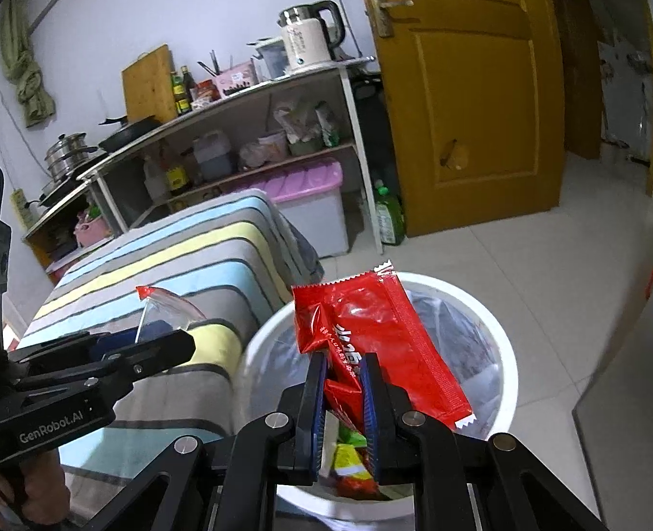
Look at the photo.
For this image, determine the depth of the red snack wrapper at 391,341. Answer in cm.
=> 13.0
Which has the lower depth value, point 371,124 or point 201,290?
=> point 201,290
What's the distance from my viewpoint to point 425,157 (cm)?
=> 99.6
What's the z-distance of point 203,431 from the camera (cm)?
=> 16.7
